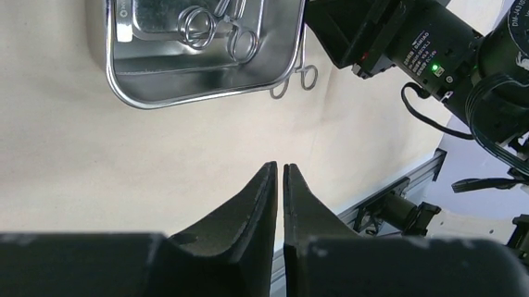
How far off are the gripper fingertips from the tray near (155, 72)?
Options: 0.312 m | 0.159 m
0.159 m
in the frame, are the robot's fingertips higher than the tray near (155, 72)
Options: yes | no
no
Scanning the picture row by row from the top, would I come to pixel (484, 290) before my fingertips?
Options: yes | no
no
